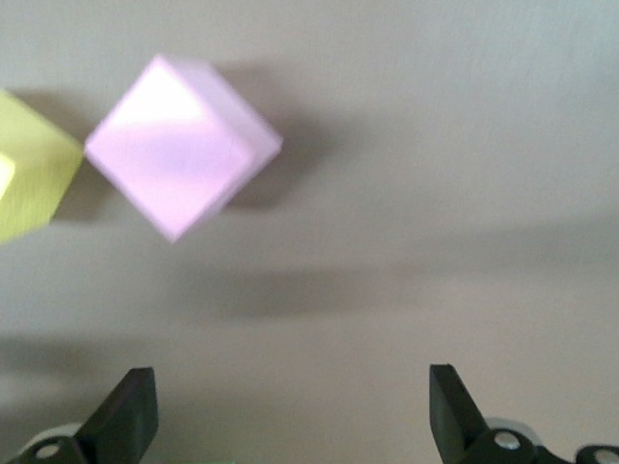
Suppose the pink block located at (x=182, y=143) is dragged straight away from the yellow block located at (x=7, y=165). Which way does it move in the camera's view, right or left?
[1] left
[2] right

2

If the camera were pointing due south, would the yellow block located at (x=7, y=165) be west or east of the pink block located at (x=182, y=143)?
[1] west
[2] east

2

